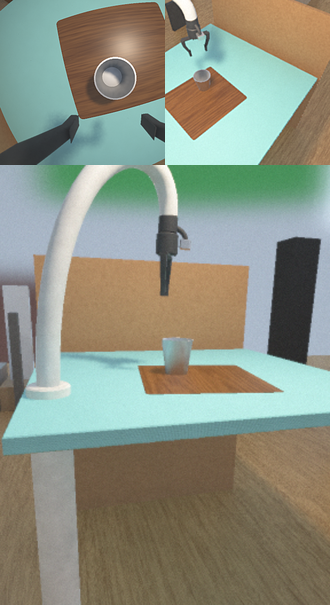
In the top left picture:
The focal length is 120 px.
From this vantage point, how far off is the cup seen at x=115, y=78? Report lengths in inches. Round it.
12
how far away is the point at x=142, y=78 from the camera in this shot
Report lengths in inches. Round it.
12
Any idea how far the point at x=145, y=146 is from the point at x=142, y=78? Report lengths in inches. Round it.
9
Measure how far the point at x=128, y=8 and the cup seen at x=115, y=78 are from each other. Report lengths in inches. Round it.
9
